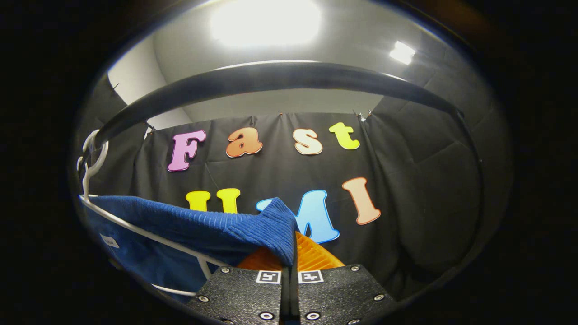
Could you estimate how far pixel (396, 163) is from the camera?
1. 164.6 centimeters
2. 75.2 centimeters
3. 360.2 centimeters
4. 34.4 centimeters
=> 2.
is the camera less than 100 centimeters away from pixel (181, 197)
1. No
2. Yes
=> 2.
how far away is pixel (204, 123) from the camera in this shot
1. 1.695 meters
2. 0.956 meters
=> 2.
